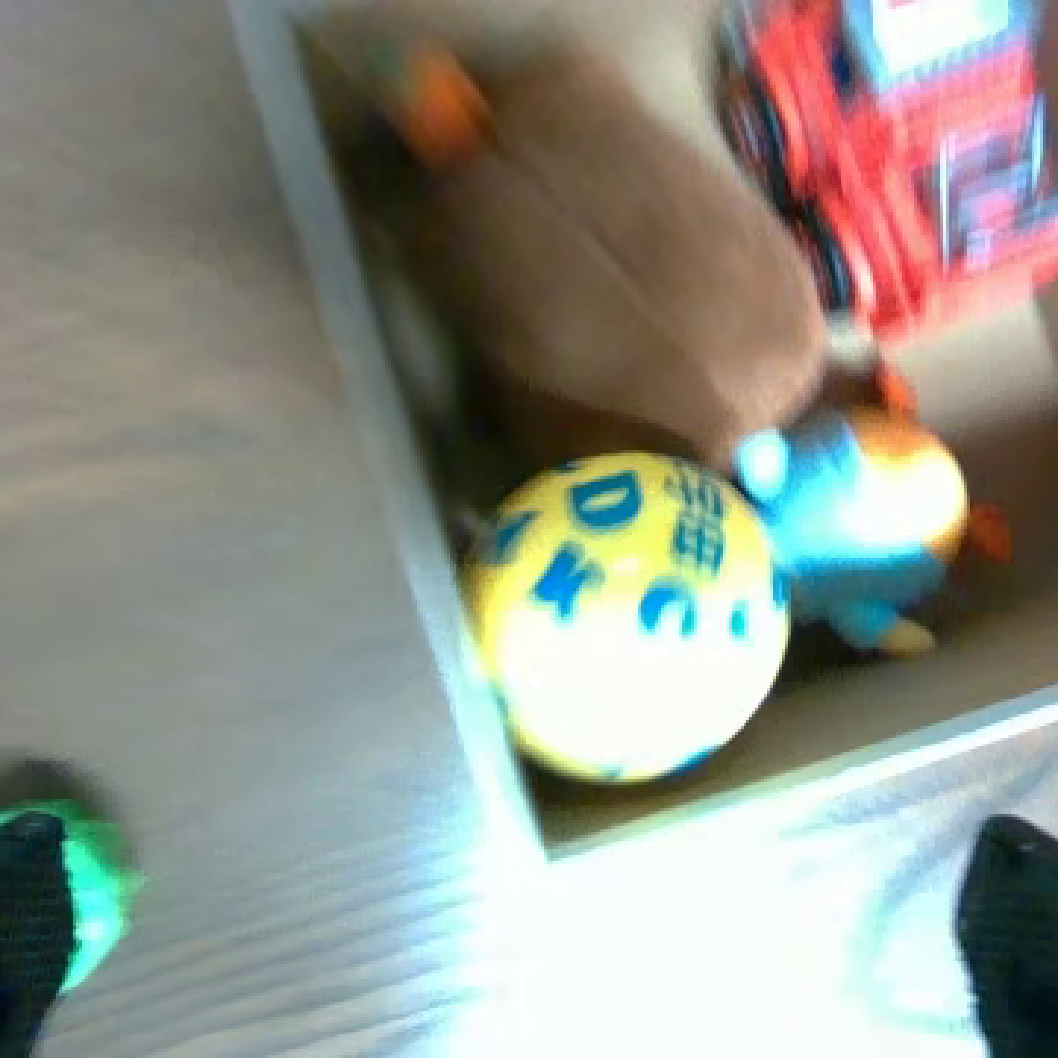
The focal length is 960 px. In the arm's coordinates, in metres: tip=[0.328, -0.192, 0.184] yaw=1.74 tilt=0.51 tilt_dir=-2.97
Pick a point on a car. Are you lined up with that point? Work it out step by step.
Car: pixel (880, 89)
Where the gripper would land: (499, 724)
Offset right in the image ≈ 0.085 m
Offset up in the image ≈ 0.142 m
Image right, in the arm's axes = (cos(yaw), sin(yaw)) = (cos(1.74), sin(1.74)) = (-0.168, 0.986)
Image up, in the arm's axes = (-sin(yaw), cos(yaw)) = (-0.986, -0.168)
Move = offset right · image right + offset up · image up = 0.085 · (-0.168, 0.986) + 0.142 · (-0.986, -0.168) = (-0.154, 0.060) m
Target = tip + move = (0.328, -0.192) + (-0.154, 0.060) = (0.174, -0.132) m
Distance to move = √((-0.154)² + 0.060²) = 0.165 m
Lined up (within 0.02 m)? 0.165 ≥ 0.02, so no
